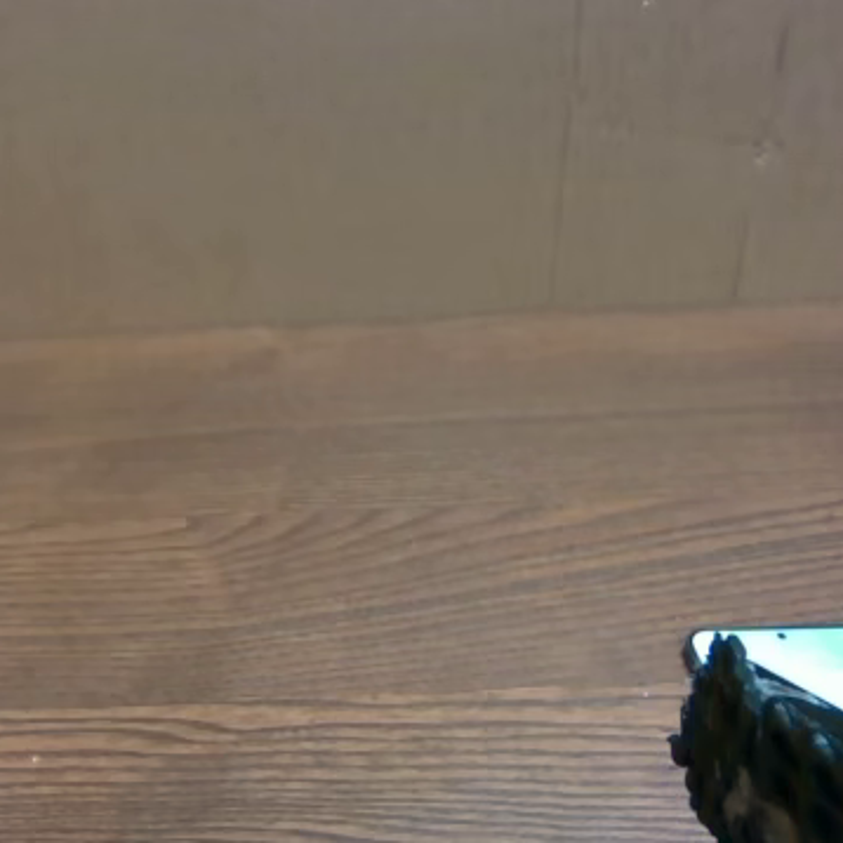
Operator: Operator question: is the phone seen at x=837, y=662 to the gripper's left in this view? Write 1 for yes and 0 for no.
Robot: 0
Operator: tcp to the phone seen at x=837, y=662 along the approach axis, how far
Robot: 14.9 cm.
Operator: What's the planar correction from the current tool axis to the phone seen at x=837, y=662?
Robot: Right 19.1 cm, then down 13.7 cm.
